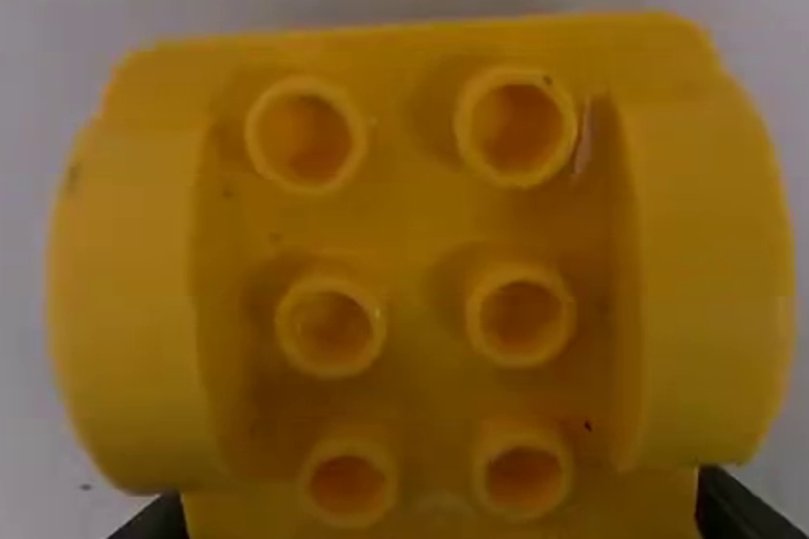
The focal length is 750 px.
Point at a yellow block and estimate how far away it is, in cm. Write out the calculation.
Pixel: (419, 215)
Edges: (52, 352), (790, 352)
Size in pixels = 790 − 52 = 738 px
True size ≈ 5.8 cm
Depth = focal length × true size / size in pixels = 750 × 5.8 / 738 = 5.9 cm
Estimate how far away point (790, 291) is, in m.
0.057
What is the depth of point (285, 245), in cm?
6.3
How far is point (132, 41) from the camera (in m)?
0.085
